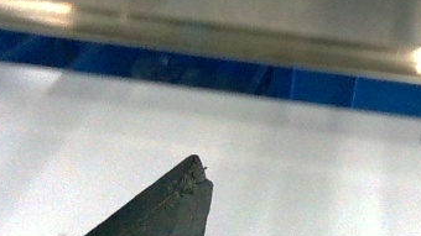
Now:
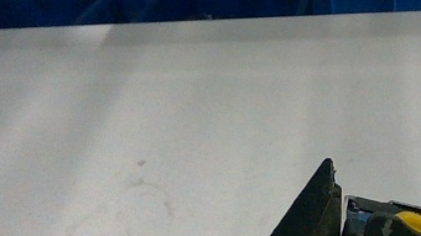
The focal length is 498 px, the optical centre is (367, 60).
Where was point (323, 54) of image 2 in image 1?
[276, 142]
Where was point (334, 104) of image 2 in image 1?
[278, 198]
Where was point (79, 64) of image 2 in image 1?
[17, 110]
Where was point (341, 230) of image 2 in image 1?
on the gripper
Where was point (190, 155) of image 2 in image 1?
hidden
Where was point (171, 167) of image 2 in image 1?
out of view
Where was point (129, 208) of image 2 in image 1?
out of view
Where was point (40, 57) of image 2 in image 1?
out of view
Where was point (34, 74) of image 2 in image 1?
out of view
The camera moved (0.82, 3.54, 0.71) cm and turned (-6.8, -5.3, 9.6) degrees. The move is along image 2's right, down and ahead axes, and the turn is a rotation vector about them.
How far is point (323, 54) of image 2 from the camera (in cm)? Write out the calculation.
Same point in image 1: (276, 142)
Lens distortion: small
Without the rotation = (276, 142) rotated by (6.8, 5.3, -9.6) degrees = (333, 92)
Parallax in y = 92 − 54 = 38 px
Pixels from centre = 92 − 60 = 32 px
Depth = (focal length × move down − pixels from centre × move ahead) ÷ parallax = (498 × 3.54 − 32 × 0.71) ÷ 38 = (1762.92 − 22.72) ÷ 38 = 1740.2 ÷ 38 = 45.8 cm
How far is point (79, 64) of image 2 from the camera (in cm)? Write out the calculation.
Same point in image 1: (17, 110)
Lens distortion: small
Without the rotation = (17, 110) rotated by (6.8, 5.3, -9.6) degrees = (92, 100)
Parallax in y = 100 − 64 = 36 px
Pixels from centre = 100 − 60 = 40 px
Depth = (focal length × move down − pixels from centre × move ahead) ÷ parallax = (498 × 3.54 − 40 × 0.71) ÷ 36 = (1762.92 − 28.4) ÷ 36 = 1734.52 ÷ 36 = 48.2 cm
